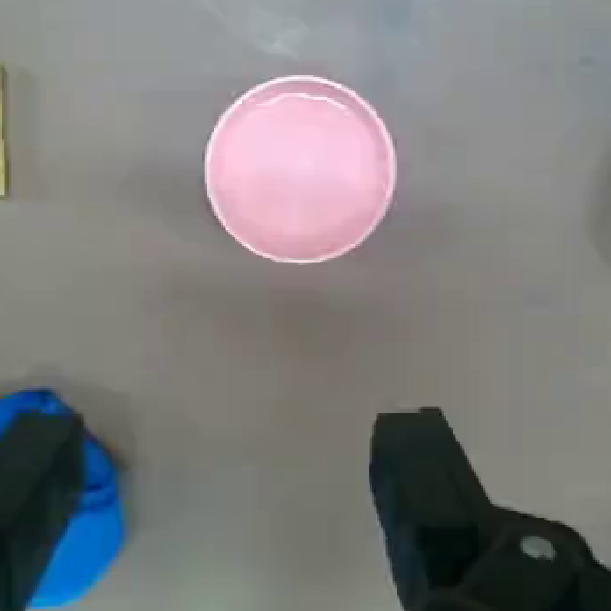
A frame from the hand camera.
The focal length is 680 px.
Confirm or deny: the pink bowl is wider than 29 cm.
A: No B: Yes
A: No
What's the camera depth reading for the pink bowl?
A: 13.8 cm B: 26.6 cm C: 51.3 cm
C: 51.3 cm
